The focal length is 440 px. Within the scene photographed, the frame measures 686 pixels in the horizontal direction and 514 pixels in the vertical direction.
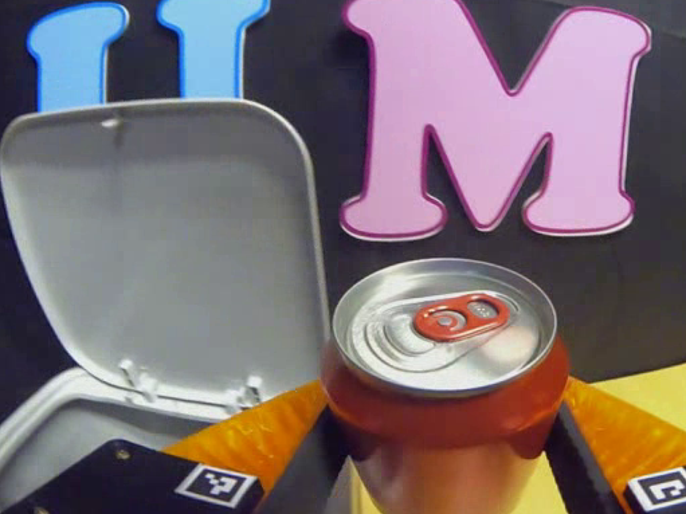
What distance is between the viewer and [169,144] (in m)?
0.184

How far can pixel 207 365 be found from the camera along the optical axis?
247 millimetres

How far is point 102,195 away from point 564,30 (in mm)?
462

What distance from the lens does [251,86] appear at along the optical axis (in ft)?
1.393

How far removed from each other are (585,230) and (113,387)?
524 millimetres

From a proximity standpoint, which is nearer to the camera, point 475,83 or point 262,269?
point 262,269

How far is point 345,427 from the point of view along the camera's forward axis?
11.2 cm

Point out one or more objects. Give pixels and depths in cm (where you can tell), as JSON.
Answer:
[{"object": "bin", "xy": [30, 448]}, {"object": "can", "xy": [443, 401], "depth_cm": 9.0}]

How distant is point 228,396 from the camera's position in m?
0.253

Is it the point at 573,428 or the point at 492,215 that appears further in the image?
the point at 492,215

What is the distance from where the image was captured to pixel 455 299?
108 mm

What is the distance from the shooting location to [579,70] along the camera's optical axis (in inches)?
14.68

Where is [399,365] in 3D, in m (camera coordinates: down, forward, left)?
(0.029, 0.097, -0.012)

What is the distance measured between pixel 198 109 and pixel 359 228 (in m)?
0.329

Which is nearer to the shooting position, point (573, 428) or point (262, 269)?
point (573, 428)

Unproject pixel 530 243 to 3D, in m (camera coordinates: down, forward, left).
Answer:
(-0.015, 0.484, -0.226)

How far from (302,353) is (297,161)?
121 mm

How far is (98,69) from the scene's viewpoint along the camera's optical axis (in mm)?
407
